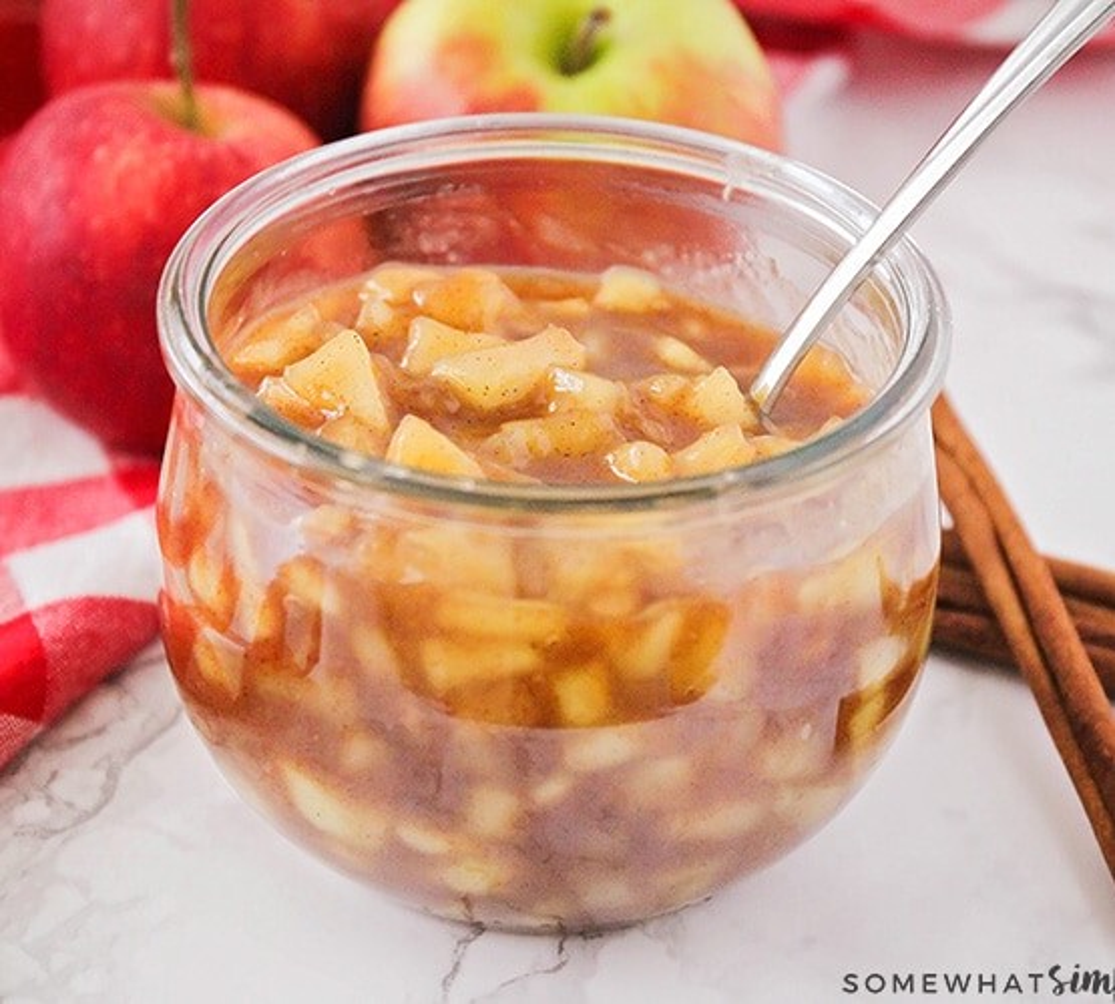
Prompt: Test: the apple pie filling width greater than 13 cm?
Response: no

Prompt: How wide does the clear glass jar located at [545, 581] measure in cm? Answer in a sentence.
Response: To fit around the clear glass jar located at [545, 581], the fingers should spread 10.2 cm.

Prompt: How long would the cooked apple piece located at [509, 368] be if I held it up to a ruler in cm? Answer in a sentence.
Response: At its longest, the cooked apple piece located at [509, 368] measures roughly 1.9 cm.

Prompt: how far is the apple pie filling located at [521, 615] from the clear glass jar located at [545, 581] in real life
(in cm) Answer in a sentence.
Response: The distance separating the clear glass jar located at [545, 581] and the apple pie filling located at [521, 615] is roughly 0.5 cm.

